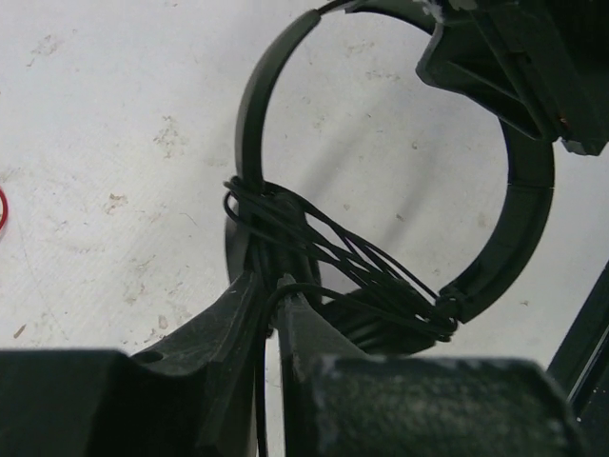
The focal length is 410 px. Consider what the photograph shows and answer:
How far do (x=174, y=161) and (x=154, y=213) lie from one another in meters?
0.047

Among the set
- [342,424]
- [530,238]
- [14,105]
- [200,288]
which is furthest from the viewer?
[14,105]

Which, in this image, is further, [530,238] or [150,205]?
[150,205]

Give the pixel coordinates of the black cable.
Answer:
(338, 262)

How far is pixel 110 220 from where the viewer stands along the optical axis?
32.5 cm

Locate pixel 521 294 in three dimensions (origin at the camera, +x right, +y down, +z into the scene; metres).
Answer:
(0.169, 0.052, 0.328)

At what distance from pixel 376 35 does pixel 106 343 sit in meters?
0.341

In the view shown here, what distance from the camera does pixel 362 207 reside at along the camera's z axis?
0.336 metres

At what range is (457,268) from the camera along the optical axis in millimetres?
329

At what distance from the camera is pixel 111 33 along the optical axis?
0.358 m

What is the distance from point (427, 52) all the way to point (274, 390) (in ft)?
0.803

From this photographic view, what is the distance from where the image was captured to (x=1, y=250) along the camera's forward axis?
0.316 metres

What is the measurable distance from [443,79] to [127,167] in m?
0.254

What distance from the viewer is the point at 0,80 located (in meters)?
0.344

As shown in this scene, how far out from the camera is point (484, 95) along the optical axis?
18.3 cm

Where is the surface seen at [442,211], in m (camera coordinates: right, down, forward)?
(0.111, -0.013, 0.338)

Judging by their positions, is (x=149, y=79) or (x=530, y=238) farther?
(x=149, y=79)

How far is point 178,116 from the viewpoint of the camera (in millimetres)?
345
